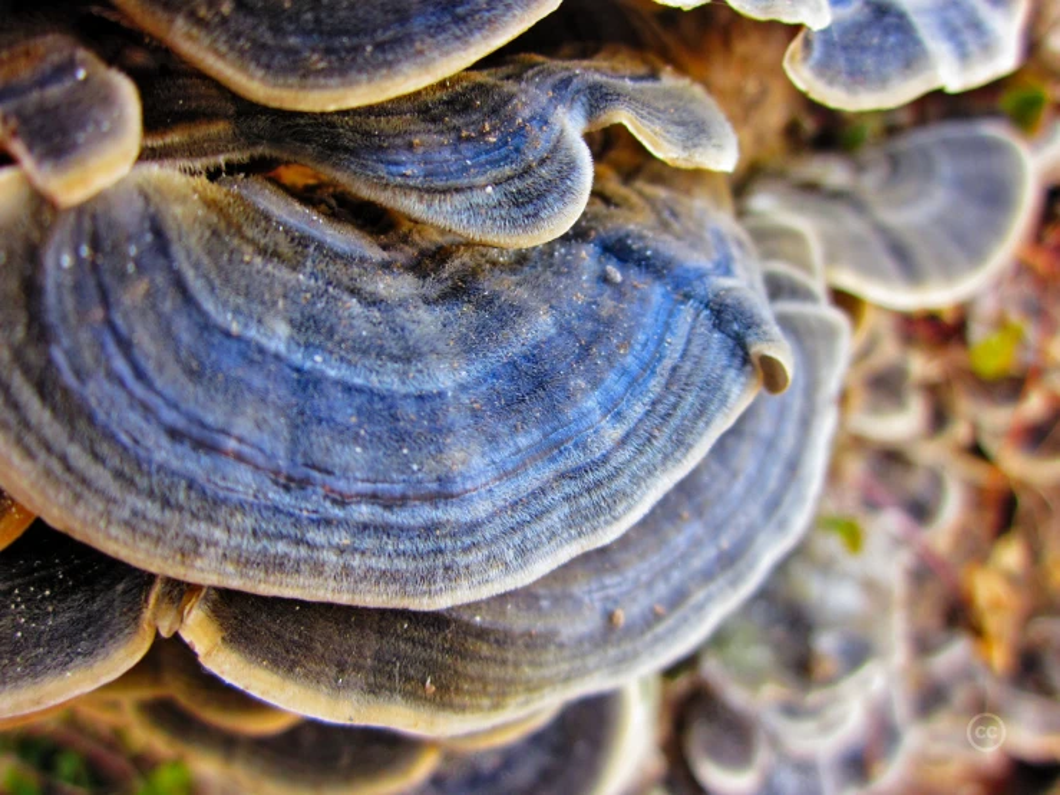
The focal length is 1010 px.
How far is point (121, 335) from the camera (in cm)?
5.6
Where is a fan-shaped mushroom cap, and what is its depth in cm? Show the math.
Location: (577, 597)
Edge pixels: (284, 706), (824, 459)
Size in pixels = sqrt((824 - 284)^2 + (706 - 459)^2) = 594 px
Actual size: about 4.4 cm
Distance = focal length * actual size / size in pixels = 1010 * 4.4 / 594 = 7.5 cm
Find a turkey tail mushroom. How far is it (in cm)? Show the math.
Location: (458, 139)
Edge pixels: (148, 144), (733, 135)
Size in pixels = sqrt((733 - 148)^2 + (144 - 135)^2) = 585 px
Actual size: about 3.7 cm
Distance = focal length * actual size / size in pixels = 1010 * 3.7 / 585 = 6.4 cm
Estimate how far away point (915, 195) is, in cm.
9.9
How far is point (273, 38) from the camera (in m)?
0.06
